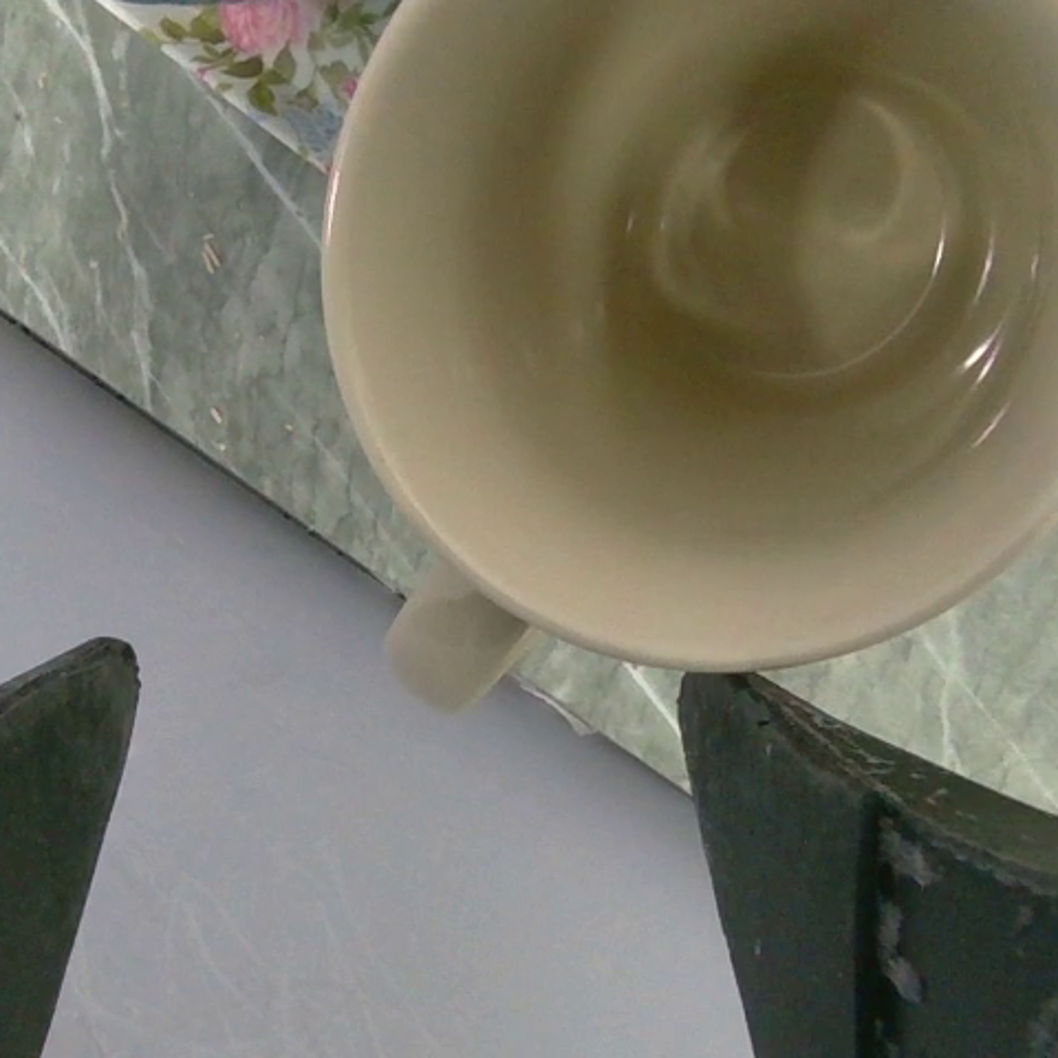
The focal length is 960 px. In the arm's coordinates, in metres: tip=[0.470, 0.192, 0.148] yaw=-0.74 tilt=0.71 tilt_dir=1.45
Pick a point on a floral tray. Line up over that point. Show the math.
Floral tray: at (272, 49)
Where the gripper would land: (438, 618)
Gap right in the picture: about -0.110 m
Gap up in the picture: about 0.107 m
Picture right, in the arm's axes = (cos(yaw), sin(yaw)) = (cos(-0.74), sin(-0.74)) = (0.738, -0.674)
Picture up, in the arm's axes = (-sin(yaw), cos(yaw)) = (0.674, 0.738)
Move = gap right * picture right + gap up * picture up = -0.110 * (0.738, -0.674) + 0.107 * (0.674, 0.738) = (-0.009, 0.153) m
Target = tip + move = (0.470, 0.192) + (-0.009, 0.153) = (0.461, 0.345) m
Distance to move = sqrt((-0.009)^2 + 0.153^2) = 0.153 m
Lined up before the move (within 0.02 m)? 0.153 >= 0.02, so no
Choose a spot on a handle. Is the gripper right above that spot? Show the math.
Handle: at (461, 638)
Where the gripper would land: (438, 618)
Gap right in the picture: about 0.003 m
Gap up in the picture: about -0.002 m
Picture right, in the arm's axes = (cos(yaw), sin(yaw)) = (cos(-0.74), sin(-0.74)) = (0.738, -0.674)
Picture up, in the arm's axes = (-sin(yaw), cos(yaw)) = (0.674, 0.738)
Move = gap right * picture right + gap up * picture up = 0.003 * (0.738, -0.674) + (-0.002) * (0.674, 0.738) = (0.001, -0.003) m
Target = tip + move = (0.470, 0.192) + (0.001, -0.003) = (0.471, 0.189) m
Distance to move = sqrt(0.001^2 + (-0.003)^2) = 0.003 m
Lined up (within 0.02 m)? 0.003 < 0.02, so yes
